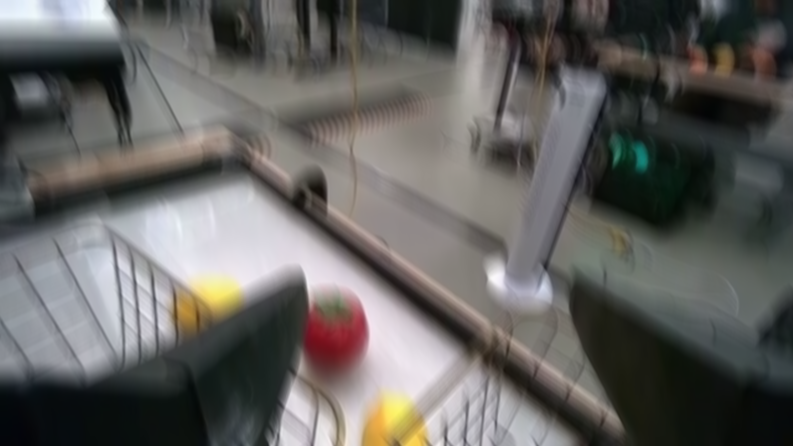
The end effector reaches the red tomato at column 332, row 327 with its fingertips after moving seventy-three millimetres to the left, one hundred fifty-seven millimetres down and two hundred eleven millimetres forward.
